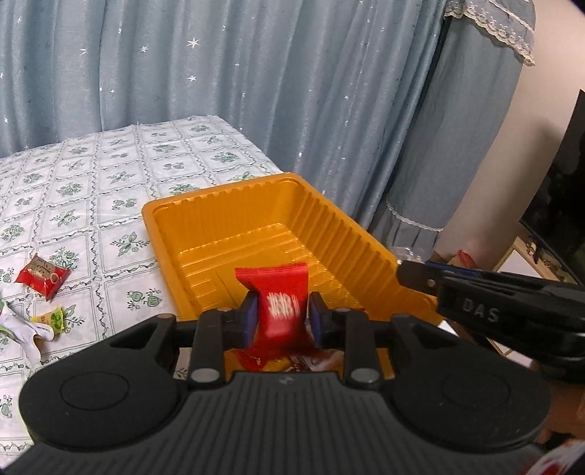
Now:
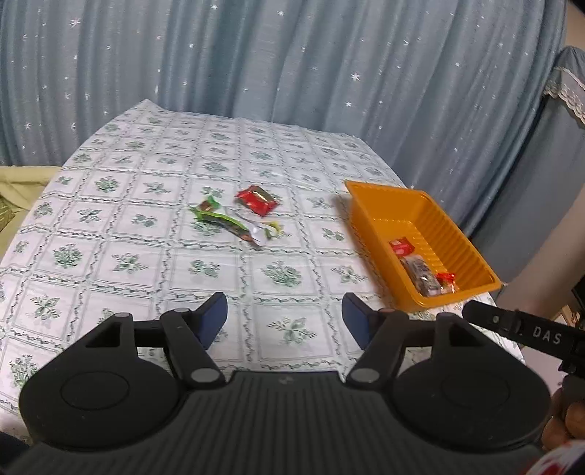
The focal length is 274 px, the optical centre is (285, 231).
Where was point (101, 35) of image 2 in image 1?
out of view
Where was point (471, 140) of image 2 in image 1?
[363, 82]
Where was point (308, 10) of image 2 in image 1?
out of view
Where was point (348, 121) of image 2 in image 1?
[197, 98]
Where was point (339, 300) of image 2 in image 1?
hidden
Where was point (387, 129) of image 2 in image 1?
[253, 94]
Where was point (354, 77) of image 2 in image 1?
[192, 43]
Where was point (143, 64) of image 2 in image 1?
out of view
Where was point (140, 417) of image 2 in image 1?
on the gripper
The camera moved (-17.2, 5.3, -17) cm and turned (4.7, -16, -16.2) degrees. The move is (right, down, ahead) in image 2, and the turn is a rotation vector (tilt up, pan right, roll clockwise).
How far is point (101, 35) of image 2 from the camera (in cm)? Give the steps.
In image 1: out of view, so can't triangulate
Depth ≈ 54.4 cm
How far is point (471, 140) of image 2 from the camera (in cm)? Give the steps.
In image 1: (363, 82)
Lens distortion: too large to triangulate
Depth ≈ 107.1 cm
